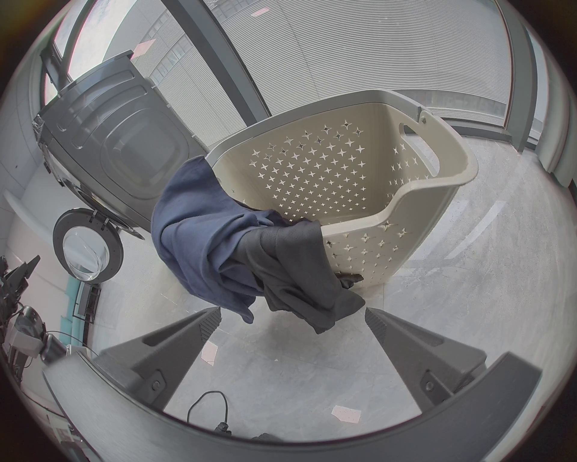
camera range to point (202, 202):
0.227 meters
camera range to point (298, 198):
0.440 meters
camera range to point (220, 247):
0.146 meters
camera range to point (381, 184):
0.326 meters
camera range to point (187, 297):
0.588 meters
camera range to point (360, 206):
0.436 meters
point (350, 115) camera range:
0.234 meters
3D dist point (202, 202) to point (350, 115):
0.302 meters
